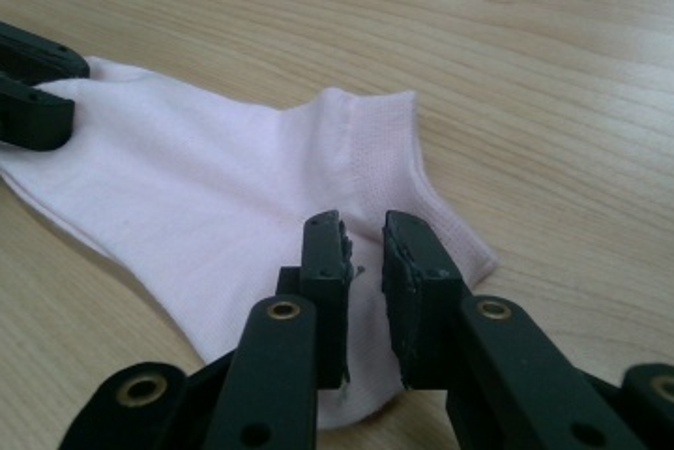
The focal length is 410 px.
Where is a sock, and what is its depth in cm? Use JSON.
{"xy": [186, 182], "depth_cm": 13.0}
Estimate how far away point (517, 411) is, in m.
0.048
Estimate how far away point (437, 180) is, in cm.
12.8
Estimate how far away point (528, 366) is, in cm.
5.5
